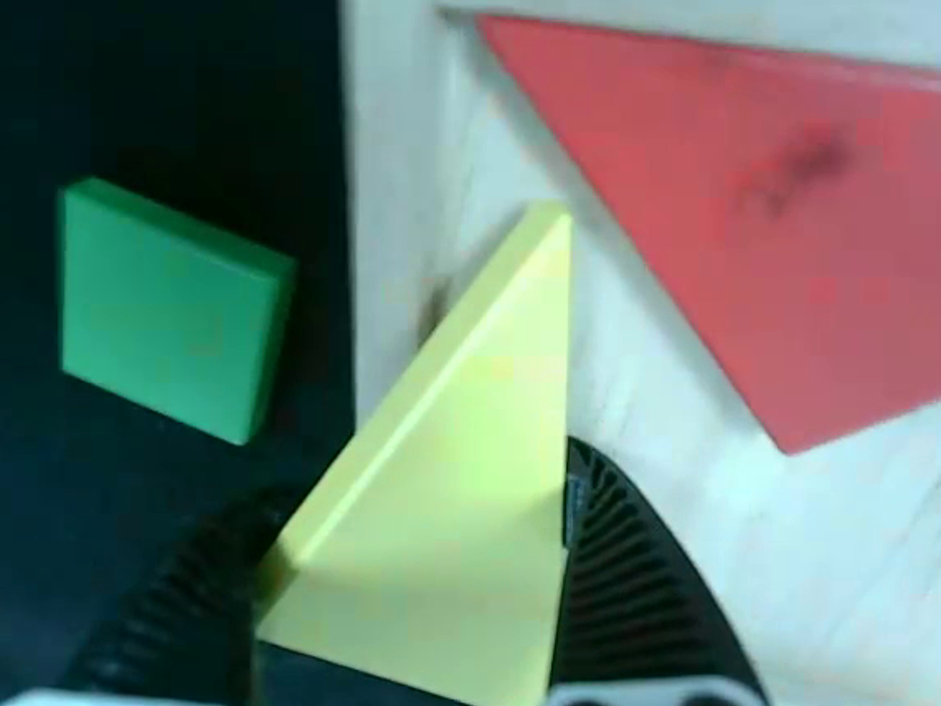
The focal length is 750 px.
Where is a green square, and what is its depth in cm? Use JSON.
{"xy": [169, 309], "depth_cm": 11.7}
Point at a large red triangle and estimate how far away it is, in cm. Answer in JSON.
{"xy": [781, 236], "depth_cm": 9.0}
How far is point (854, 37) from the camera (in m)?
0.077
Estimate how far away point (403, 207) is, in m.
0.101
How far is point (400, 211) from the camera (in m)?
0.101
